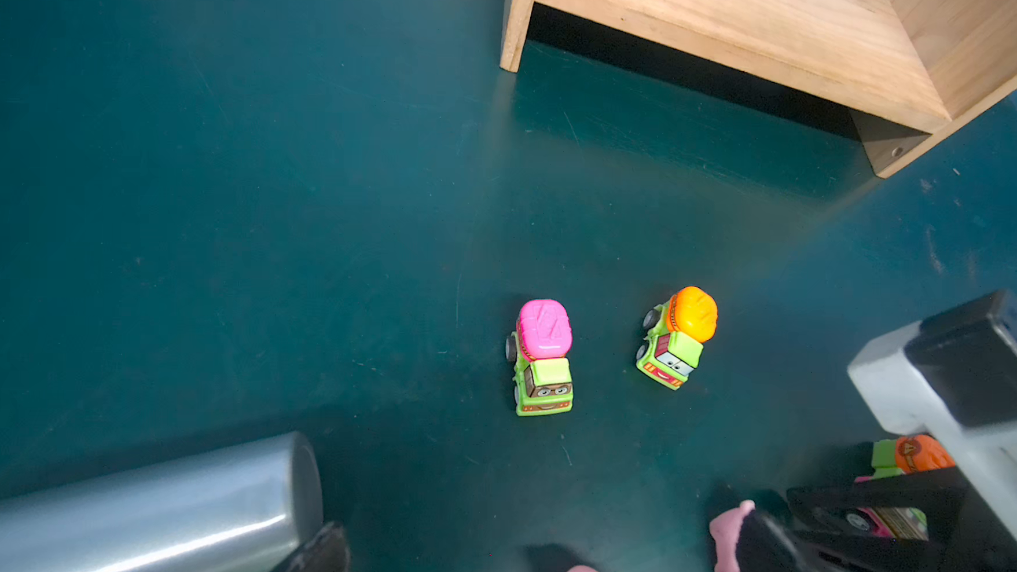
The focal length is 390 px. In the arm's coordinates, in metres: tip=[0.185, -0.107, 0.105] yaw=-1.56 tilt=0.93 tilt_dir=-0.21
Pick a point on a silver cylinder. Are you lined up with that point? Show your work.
Silver cylinder: pixel (148, 543)
Going straight down, the gripper lands at: (475, 522)
Gap right in the picture ≈ -0.105 m
Gap up in the picture ≈ -0.002 m
Picture right, in the arm's axes = (cos(yaw), sin(yaw)) = (cos(-1.56), sin(-1.56)) = (0.011, -1.000)
Picture up, in the arm's axes = (-sin(yaw), cos(yaw)) = (1.000, 0.011)
Move = gap right × picture right + gap up × picture up = -0.105 × (0.011, -1.000) + (-0.002) × (1.000, 0.011) = (-0.003, 0.105) m
Target = tip + move = (0.185, -0.107) + (-0.003, 0.105) = (0.182, -0.002) m
Length of the move = √((-0.003)² + 0.105²) = 0.105 m
Lined up (within 0.02 m)? 0.105 ≥ 0.02, so no
